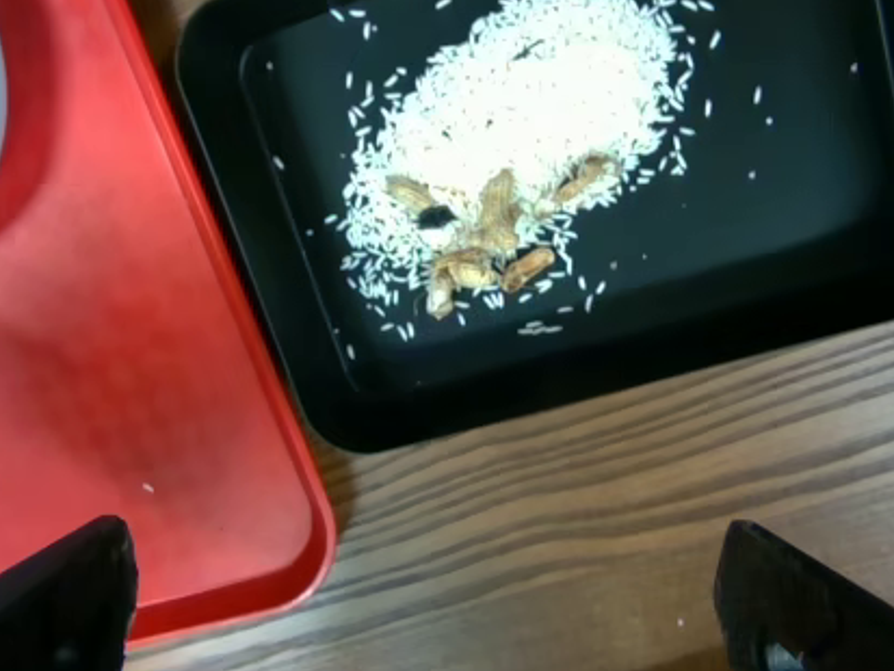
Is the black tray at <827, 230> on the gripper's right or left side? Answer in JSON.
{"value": "right"}

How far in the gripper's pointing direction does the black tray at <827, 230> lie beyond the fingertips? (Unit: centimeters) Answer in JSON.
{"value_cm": 19.9}

